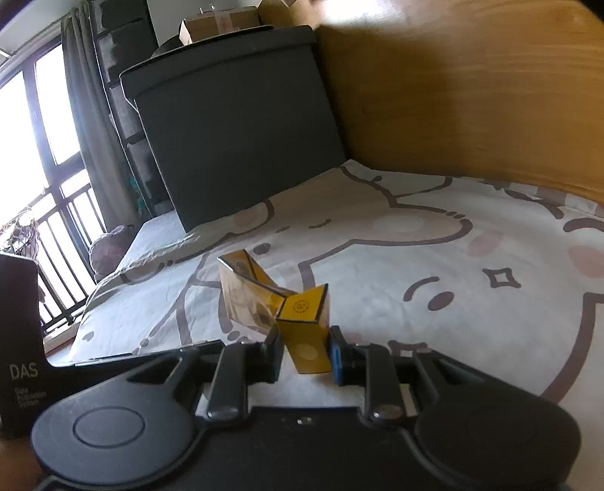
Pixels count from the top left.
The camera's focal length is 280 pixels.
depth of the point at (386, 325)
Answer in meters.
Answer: ~0.189 m
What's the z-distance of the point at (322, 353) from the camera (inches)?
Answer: ~5.0 in
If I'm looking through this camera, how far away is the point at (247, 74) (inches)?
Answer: ~16.3 in
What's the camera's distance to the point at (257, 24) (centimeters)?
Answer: ~57.1 cm
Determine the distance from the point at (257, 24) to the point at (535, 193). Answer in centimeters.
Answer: ~78.9 cm
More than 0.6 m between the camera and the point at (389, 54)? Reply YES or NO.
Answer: NO
